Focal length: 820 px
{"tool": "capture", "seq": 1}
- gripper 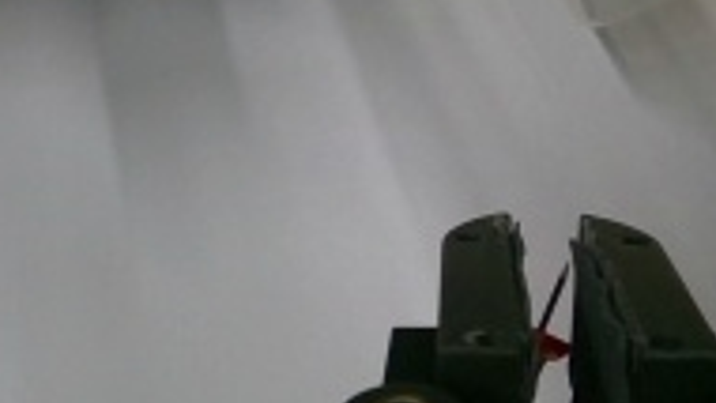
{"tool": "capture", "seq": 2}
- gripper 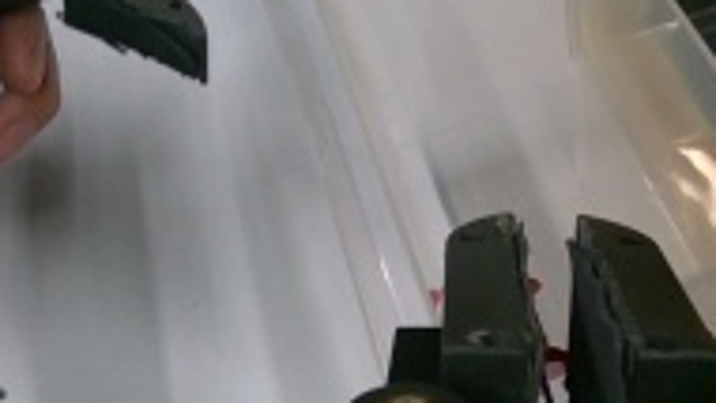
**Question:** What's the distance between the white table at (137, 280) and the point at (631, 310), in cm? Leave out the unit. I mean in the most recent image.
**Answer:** 22.5

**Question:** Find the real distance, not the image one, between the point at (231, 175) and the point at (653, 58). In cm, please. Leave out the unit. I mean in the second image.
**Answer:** 15.6

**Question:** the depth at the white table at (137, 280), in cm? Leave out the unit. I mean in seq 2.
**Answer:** 28.0

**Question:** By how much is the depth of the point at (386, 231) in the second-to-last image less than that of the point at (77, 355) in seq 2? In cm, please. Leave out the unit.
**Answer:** 5.5

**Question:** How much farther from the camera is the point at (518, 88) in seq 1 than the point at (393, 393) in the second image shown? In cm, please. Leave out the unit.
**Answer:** 15.2

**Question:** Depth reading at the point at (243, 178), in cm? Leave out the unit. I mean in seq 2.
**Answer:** 29.1

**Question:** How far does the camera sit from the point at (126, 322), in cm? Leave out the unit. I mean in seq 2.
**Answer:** 27.3

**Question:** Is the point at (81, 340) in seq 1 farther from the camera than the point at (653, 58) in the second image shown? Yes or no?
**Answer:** Yes.

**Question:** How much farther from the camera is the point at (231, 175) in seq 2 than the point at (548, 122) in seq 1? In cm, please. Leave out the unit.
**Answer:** 7.8

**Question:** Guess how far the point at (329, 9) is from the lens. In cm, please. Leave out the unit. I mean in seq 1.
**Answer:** 25.7

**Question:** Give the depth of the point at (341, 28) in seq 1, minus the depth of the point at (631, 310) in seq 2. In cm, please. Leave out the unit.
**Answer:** 17.4

